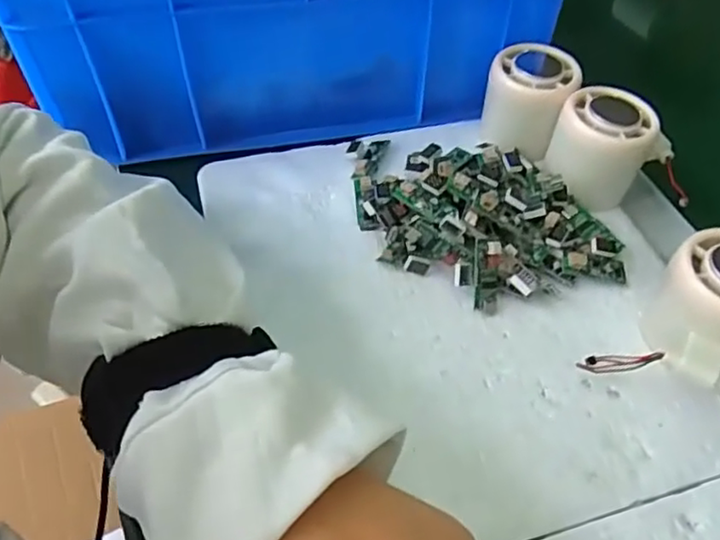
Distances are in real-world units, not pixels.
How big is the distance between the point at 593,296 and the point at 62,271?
261mm

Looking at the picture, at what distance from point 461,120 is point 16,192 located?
11.41 inches

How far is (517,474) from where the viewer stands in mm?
276

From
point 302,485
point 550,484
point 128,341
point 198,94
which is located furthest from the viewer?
point 198,94

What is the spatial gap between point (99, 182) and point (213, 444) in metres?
0.132

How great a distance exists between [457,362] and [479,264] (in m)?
0.054

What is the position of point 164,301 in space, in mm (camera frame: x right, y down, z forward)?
(-71, 11, 233)

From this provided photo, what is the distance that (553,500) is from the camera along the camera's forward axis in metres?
0.271

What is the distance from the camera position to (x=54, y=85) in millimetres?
367

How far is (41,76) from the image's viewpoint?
36.2 centimetres

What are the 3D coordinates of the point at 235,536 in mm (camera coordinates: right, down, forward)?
(-36, 77, 183)

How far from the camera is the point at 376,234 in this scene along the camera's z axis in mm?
366

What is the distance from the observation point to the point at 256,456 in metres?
0.194

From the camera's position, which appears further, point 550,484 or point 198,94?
point 198,94

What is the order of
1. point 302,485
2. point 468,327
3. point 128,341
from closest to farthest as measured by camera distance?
point 302,485
point 128,341
point 468,327

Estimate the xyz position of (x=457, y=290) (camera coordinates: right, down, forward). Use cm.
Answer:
(5.2, 1.1, 33.6)

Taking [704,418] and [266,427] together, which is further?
[704,418]

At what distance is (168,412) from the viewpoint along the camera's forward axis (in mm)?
201

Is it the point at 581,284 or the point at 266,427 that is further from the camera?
the point at 581,284

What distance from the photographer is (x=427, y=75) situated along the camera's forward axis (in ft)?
1.373

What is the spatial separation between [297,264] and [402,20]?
160mm

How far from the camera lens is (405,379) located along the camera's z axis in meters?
0.309

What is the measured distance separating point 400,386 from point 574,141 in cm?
18.1
